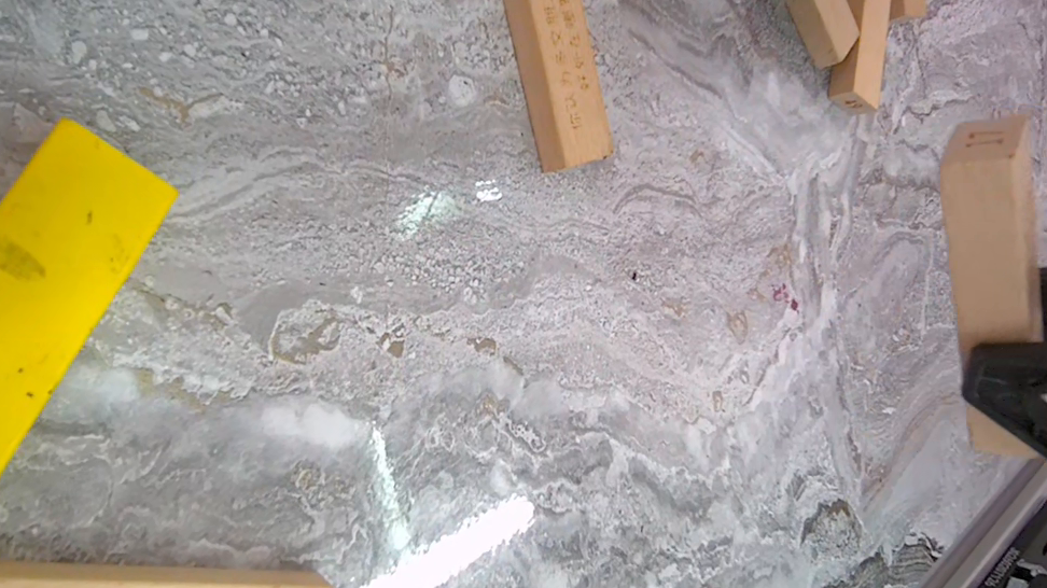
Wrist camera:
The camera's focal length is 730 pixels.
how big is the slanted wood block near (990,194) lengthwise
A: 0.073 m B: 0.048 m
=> B
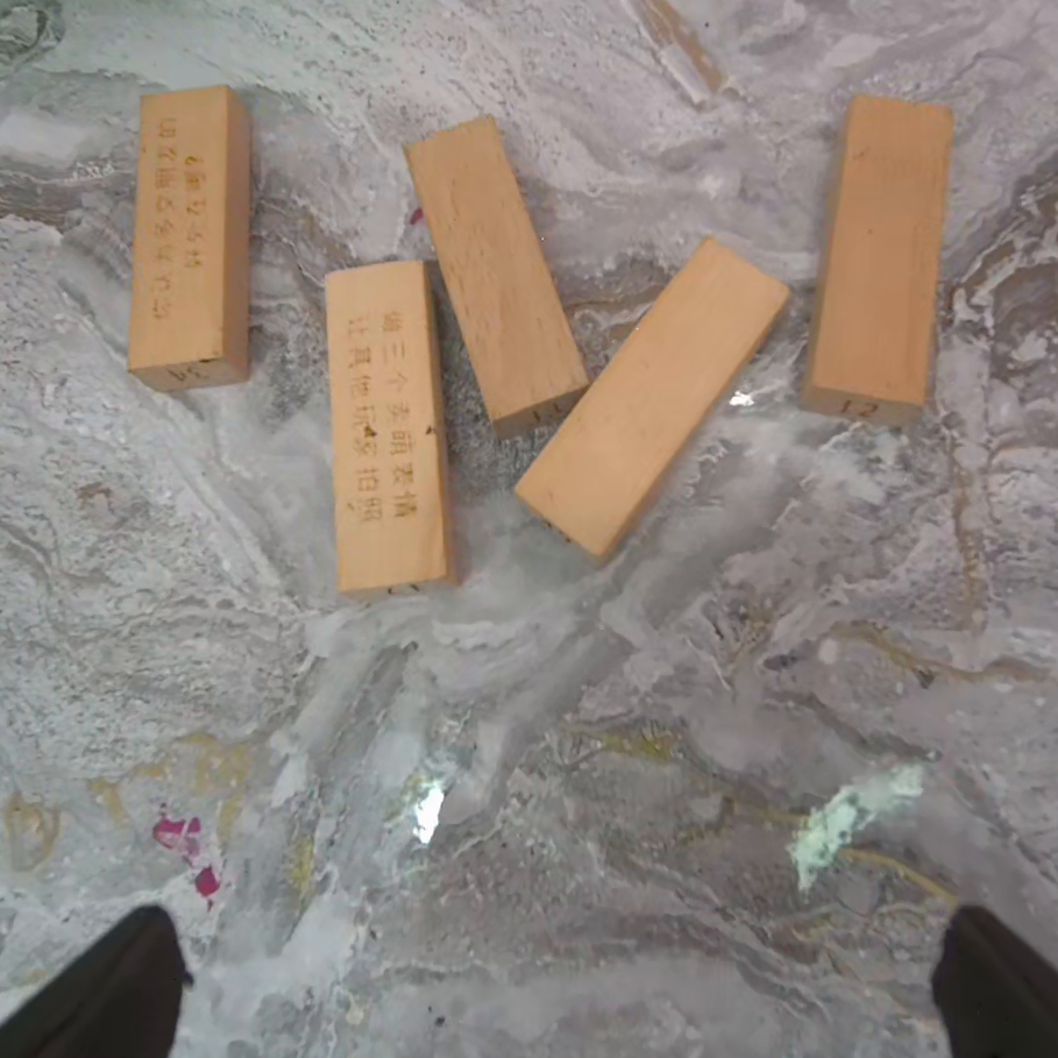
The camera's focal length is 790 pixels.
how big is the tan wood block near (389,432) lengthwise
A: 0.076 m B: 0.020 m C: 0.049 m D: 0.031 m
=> A
